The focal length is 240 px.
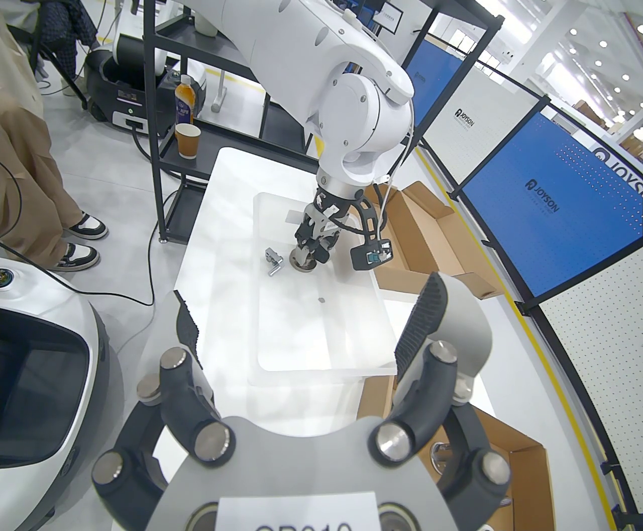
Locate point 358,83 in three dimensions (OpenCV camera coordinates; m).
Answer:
(0.046, -0.185, 0.244)

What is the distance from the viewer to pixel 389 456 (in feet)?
0.17

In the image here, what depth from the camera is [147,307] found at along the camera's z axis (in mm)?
1011

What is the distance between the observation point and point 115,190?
48.92 inches

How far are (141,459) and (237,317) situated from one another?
28.7 centimetres

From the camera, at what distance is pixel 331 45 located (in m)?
0.24

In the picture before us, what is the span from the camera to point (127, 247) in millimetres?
1109

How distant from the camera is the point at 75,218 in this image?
3.213 feet

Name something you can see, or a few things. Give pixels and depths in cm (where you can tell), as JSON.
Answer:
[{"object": "black rack", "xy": [166, 150]}, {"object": "tray", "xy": [322, 341], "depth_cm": 36.9}]

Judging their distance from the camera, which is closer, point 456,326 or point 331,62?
point 456,326

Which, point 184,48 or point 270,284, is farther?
point 184,48

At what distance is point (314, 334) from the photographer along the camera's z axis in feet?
1.22

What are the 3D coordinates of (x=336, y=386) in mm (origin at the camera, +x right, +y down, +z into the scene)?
(31, 179, 340)

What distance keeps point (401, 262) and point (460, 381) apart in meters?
0.54

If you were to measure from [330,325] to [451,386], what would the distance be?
1.087 feet

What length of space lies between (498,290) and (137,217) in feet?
5.04

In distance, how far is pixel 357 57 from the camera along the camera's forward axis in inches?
9.47

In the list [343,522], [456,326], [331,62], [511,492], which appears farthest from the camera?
[511,492]
